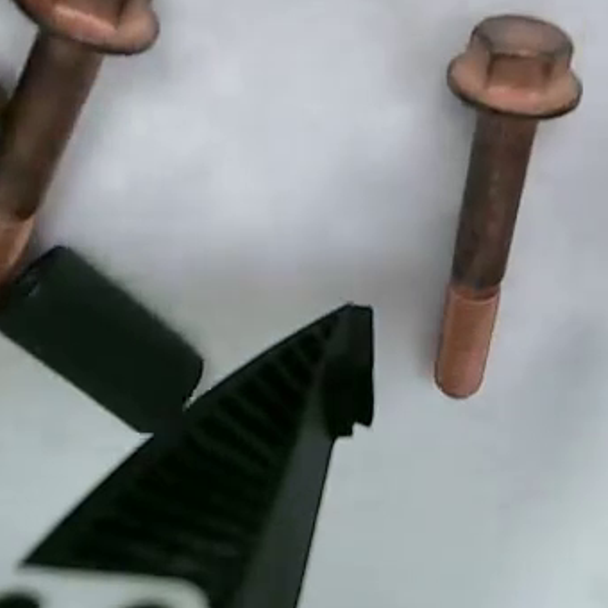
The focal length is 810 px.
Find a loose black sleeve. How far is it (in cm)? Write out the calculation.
Pixel: (99, 335)
Edges: (68, 382), (131, 297)
Size in pixels = √((131 − 68)² + (382 − 297)²) = 106 px
True size ≈ 1.9 cm
Distance = focal length × true size / size in pixels = 810 × 1.9 / 106 = 14.5 cm
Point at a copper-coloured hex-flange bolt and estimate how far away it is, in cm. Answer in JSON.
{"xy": [492, 185], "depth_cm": 13.4}
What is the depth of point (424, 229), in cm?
15.0
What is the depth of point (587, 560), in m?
0.197
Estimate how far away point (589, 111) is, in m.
0.140
